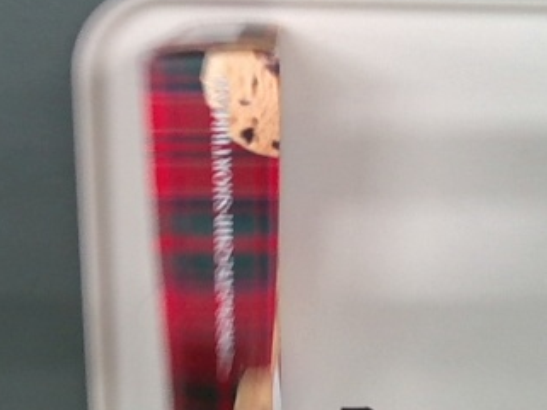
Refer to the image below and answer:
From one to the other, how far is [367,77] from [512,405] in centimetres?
15.3

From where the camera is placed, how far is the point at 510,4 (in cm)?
23.6

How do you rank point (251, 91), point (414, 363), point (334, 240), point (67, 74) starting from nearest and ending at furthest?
point (251, 91)
point (67, 74)
point (334, 240)
point (414, 363)

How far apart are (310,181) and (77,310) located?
0.111m

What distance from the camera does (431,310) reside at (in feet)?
0.897

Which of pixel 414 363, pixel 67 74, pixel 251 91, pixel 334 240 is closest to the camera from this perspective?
pixel 251 91

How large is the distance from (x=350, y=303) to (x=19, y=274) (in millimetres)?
136

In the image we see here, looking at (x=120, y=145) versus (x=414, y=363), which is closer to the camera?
(x=120, y=145)

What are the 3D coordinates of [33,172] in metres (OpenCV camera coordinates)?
(-0.095, -0.013, 0.251)

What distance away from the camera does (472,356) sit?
28.2 cm

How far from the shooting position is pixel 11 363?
278 millimetres

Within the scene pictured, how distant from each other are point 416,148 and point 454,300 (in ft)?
0.214

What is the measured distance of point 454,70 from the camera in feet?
0.797

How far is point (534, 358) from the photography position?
283 mm

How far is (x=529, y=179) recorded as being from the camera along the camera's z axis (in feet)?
0.845

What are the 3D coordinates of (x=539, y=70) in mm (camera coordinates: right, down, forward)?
(92, -47, 245)

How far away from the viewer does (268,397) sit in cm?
19.3

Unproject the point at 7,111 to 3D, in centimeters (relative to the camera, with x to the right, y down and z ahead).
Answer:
(-10.2, -3.6, 24.3)

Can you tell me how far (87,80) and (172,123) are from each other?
0.293 ft

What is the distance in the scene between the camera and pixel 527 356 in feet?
0.928

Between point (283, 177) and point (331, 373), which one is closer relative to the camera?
point (283, 177)

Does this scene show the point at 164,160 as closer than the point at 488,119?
Yes

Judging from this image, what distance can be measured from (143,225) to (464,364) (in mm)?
143
